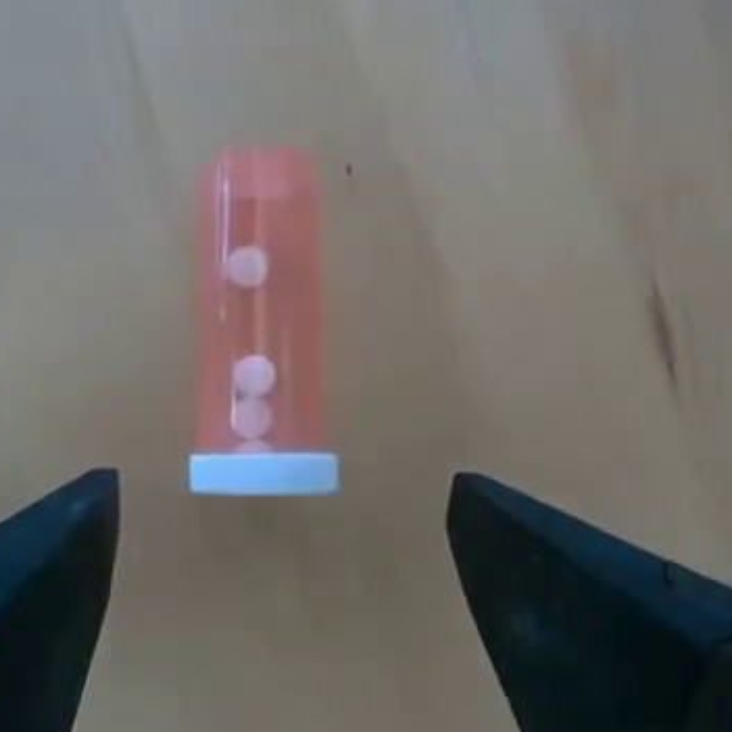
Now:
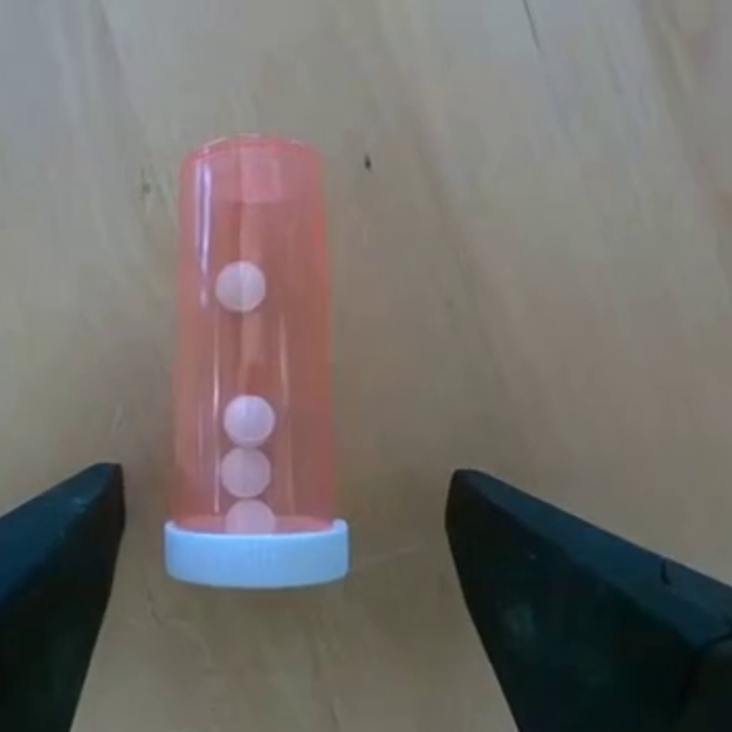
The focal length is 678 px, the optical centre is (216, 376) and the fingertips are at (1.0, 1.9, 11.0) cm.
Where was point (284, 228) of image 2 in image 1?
[286, 220]
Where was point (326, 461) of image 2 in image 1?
[317, 412]
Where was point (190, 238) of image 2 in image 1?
[211, 228]
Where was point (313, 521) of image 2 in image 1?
[307, 451]
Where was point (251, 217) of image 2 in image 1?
[259, 211]
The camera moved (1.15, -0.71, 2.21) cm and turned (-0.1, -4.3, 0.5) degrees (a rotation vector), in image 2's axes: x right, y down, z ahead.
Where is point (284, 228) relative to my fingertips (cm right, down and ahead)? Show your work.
Match in image 1: (286, 220)
Lens distortion: small
Corrected for the turn = (286, 220) rotated by (0.1, 4.3, -0.5) degrees = (337, 216)
Disparity in x = 337 - 284 = 53 px
Pixels from centre = 337 - 216 = 121 px
Depth = (focal length * move right - pixels from centre * move ahead) / disparity = (678 * 1.15 - 121 * 2.21) / 53 = (779.7 - 267.41) / 53 = 512.29 / 53 = 9.7 cm
Right of the camera = (x - centre x) * depth / focal length = (284 - 216) * 9.7 / 678 = 1.0 cm
Down from the camera = (y - centre y) * depth / focal length = (228 - 376) * 9.7 / 678 = -2.1 cm
Offset = (right, down, depth) - fingertips = (1.0, -2.1, 9.7) - (1.0, 1.9, 11.0) = (0.0, -4.0, -1.3) cm
Would closing now pinch that exact spot? no
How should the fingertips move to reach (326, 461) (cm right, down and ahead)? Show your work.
Match in image 1: (317, 412)
Lens distortion: small
Corrected for the turn = (317, 412) rotated by (0.1, 4.3, -0.5) degrees = (370, 410)
Disparity in y = 410 - 461 = -51 px
Pixels from centre = 410 - 376 = 34 px
Depth = (focal length * move down - pixels from centre * move ahead) / disparity = (678 * (-0.71) - 34 * 2.21) / (-51) = (-481.38 - 75.14) / (-51) = -556.52 / (-51) = 10.9 cm
Right of the camera = (x - centre x) * depth / focal length = (326 - 216) * 10.9 / 678 = 1.8 cm
Down from the camera = (y - centre y) * depth / focal length = (461 - 376) * 10.9 / 678 = 1.4 cm
Offset = (right, down, depth) - fingertips = (1.8, 1.4, 10.9) - (1.0, 1.9, 11.0) = (0.8, -0.5, -0.1) cm
Would closing now pinch that exact spot? yes
